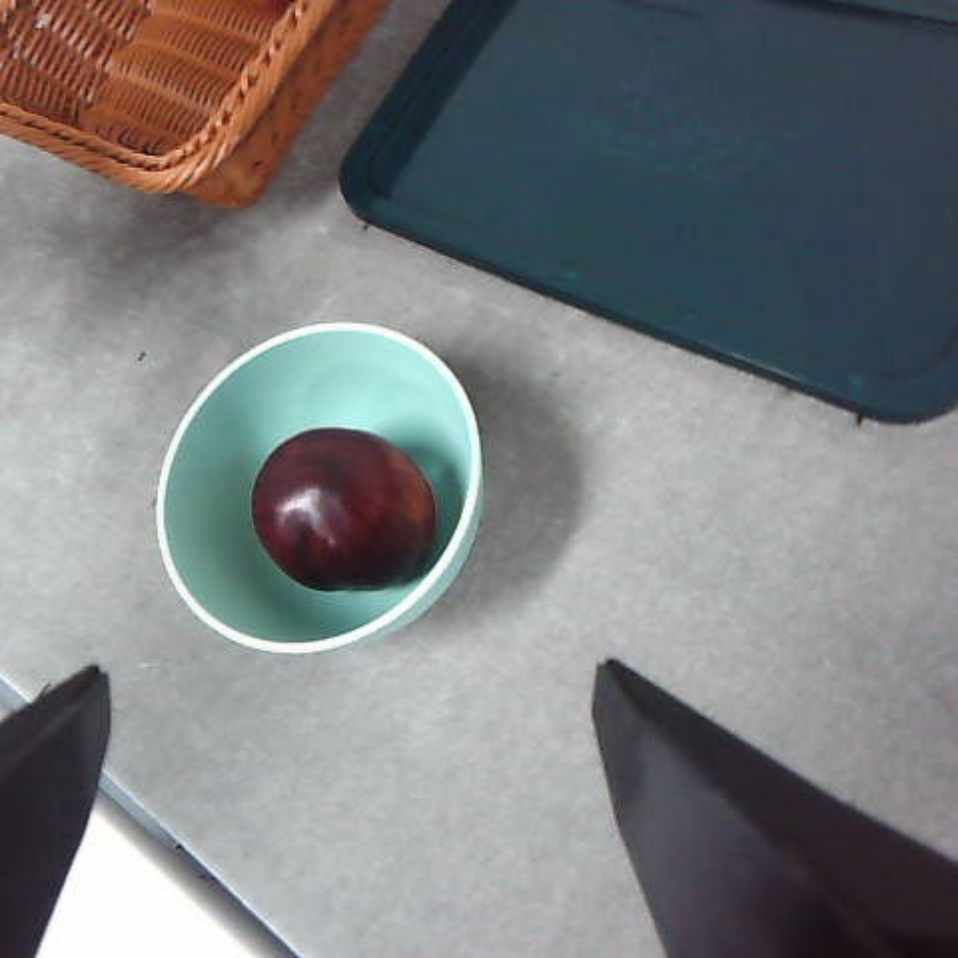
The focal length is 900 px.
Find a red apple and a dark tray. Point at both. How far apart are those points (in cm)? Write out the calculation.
Red apple: at (342, 499), depth ≈ 29.5 cm
Dark tray: at (737, 178), depth ≈ 34.3 cm
Offset in the image plane ≈ 19.2 cm
Depth offset = 34.3 − 29.5 = 4.8 cm
Total distance = √(offset in the image plane² + depth offset²) = √(19.2² + 4.8²) = 19.8 cm
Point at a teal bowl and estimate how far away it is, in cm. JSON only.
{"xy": [332, 374], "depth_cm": 34.3}
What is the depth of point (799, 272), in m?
0.321
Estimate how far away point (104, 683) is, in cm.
12.2
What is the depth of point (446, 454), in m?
0.336
